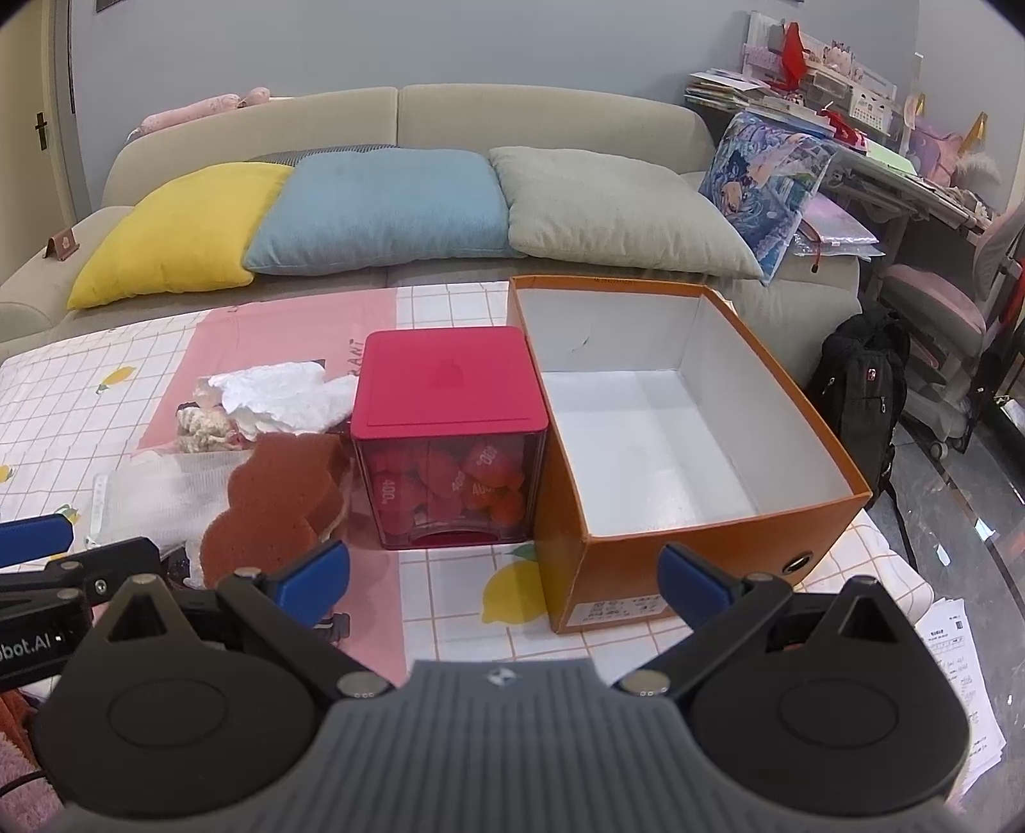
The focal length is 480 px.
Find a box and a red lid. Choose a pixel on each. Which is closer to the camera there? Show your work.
Box: pixel (681, 435), depth ≈ 46.4 cm
Red lid: pixel (460, 380), depth ≈ 31.5 cm
Comparison: 31.5 < 46.4
Answer: red lid
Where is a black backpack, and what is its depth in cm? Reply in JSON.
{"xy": [859, 386], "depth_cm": 77.0}
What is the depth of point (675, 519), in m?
0.39
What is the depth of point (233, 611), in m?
0.07
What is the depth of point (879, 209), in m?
1.22
